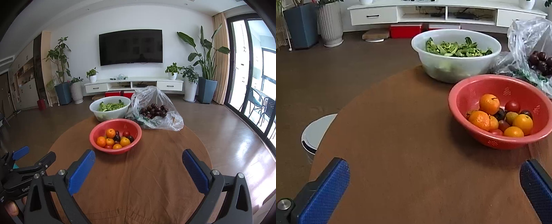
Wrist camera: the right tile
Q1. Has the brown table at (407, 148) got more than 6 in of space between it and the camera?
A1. Yes

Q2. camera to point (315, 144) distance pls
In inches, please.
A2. Point (315, 144) sits about 22.6 in away.

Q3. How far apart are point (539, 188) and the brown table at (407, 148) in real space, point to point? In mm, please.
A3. It comes to 270 mm.

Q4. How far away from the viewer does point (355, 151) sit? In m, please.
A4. The camera is 0.339 m from point (355, 151).

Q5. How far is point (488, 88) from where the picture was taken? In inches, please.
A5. It's 16.0 in away.

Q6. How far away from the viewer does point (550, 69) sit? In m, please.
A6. About 0.435 m.

